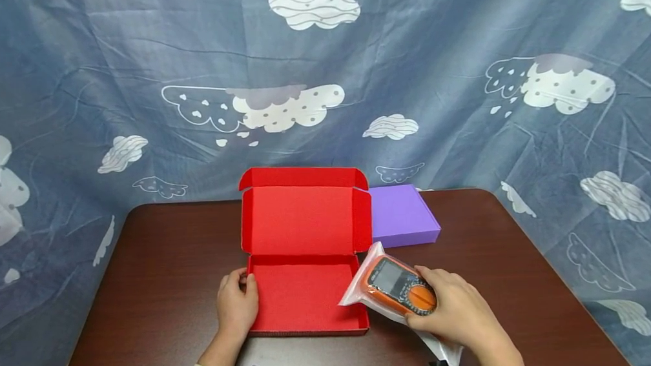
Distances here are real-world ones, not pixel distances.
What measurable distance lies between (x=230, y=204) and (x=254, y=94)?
0.397 metres

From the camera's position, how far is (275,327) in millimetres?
551

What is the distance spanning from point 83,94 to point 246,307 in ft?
1.613

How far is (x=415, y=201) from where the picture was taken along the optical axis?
76.2cm

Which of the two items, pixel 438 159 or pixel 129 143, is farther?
pixel 438 159

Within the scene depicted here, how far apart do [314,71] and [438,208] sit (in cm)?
59.2

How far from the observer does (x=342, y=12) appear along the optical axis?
443 mm

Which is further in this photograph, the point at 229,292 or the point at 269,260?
the point at 269,260

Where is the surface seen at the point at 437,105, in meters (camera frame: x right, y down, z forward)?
(0.242, -0.186, 0.683)

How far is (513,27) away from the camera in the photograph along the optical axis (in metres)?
0.585

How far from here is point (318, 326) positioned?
56.0cm

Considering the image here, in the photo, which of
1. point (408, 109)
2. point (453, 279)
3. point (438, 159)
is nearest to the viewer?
point (453, 279)

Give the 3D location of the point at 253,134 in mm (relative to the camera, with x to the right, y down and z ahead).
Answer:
(-144, -109, 588)

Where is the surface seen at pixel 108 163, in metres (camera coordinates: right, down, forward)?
(-0.421, -0.043, 0.544)

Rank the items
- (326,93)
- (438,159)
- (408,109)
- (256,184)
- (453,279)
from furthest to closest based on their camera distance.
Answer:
(438,159) > (408,109) > (256,184) > (326,93) > (453,279)

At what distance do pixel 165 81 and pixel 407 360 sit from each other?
69.9cm

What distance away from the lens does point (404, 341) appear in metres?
0.591

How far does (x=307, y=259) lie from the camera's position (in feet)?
2.149

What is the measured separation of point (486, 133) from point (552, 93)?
0.489 feet

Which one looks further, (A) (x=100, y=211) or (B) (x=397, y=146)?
(B) (x=397, y=146)

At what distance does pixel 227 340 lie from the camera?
0.456 metres

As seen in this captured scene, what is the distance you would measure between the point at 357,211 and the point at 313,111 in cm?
24.7

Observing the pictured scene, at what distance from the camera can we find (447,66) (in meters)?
0.637
